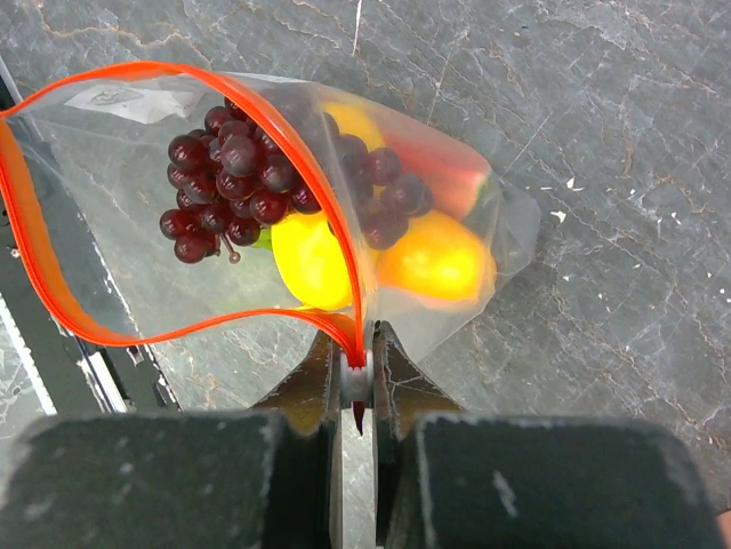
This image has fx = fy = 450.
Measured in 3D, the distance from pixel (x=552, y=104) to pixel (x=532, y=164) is 5 centimetres.
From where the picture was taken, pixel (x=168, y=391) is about 39 centimetres away.
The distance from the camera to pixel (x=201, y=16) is 40 centimetres.
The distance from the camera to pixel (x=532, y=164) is 33 centimetres.
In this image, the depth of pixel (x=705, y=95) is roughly 31 centimetres.
